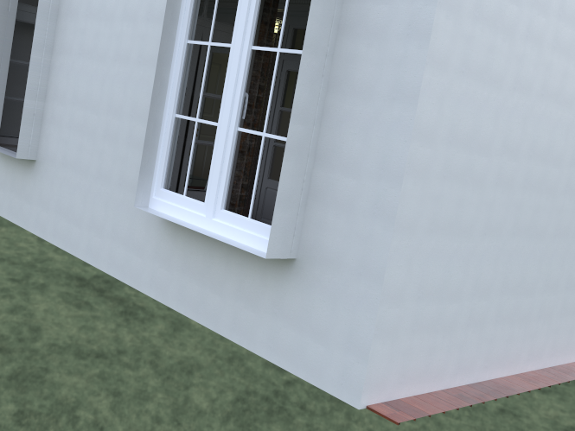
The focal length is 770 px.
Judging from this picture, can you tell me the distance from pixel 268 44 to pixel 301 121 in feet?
9.15

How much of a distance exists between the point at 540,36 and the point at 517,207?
1.12 m

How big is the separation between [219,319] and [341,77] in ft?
6.22

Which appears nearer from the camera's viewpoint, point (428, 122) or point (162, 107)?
point (428, 122)

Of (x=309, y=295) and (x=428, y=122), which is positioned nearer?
(x=428, y=122)

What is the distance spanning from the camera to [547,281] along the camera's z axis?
18.5 ft

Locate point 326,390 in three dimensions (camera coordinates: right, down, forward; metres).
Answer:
(0.23, 1.04, 4.59)

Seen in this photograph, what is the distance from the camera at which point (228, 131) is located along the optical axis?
5.14 meters

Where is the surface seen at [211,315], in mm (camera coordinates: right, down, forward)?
(-533, 702, 5393)

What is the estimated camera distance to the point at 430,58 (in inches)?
164

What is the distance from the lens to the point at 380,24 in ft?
14.4

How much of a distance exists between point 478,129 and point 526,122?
0.54 metres

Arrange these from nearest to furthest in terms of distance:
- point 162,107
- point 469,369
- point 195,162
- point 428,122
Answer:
point 428,122, point 469,369, point 162,107, point 195,162

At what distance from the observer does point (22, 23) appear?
29.6ft

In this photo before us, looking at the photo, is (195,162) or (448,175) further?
(195,162)

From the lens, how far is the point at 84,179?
266 inches

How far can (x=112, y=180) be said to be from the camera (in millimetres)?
6406

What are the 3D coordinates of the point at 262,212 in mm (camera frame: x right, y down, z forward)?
(-307, -32, 9354)

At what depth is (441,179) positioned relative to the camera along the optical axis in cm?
446

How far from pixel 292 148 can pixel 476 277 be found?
4.86 ft

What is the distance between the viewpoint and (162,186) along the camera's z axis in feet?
18.7

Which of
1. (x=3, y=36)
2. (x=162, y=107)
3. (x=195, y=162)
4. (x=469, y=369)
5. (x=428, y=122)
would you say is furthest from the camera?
(x=3, y=36)

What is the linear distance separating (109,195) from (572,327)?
3904 mm
